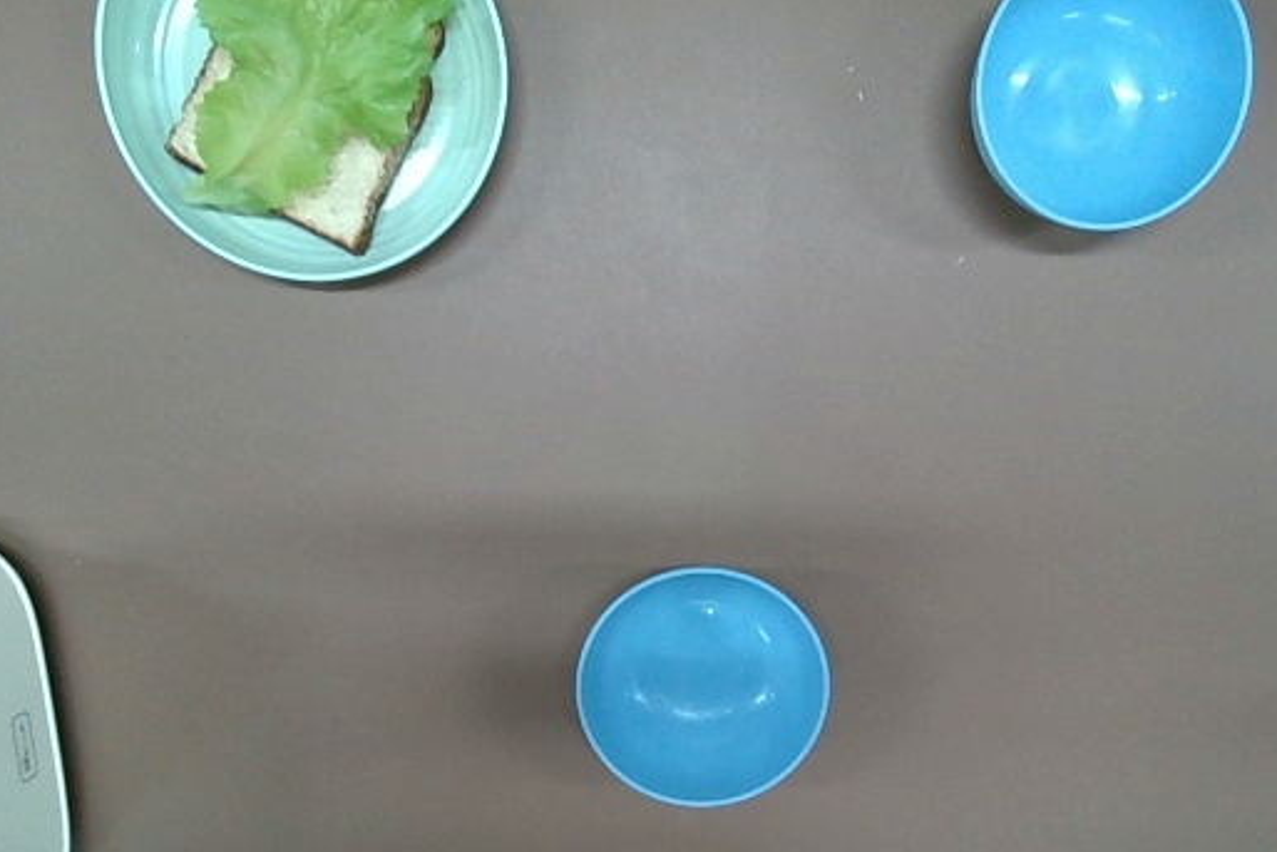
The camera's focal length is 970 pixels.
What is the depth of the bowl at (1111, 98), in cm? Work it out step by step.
Physical size ≈ 12.8 cm
Edges: (975, 84), (1250, 84)
Size in pixels = 1250 − 975 = 275 px
Depth = focal length × physical size / size in pixels = 970 × 12.8 / 275 = 45.1 cm
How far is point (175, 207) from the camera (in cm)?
48.3
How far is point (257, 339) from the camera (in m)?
0.52
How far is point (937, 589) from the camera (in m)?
0.56
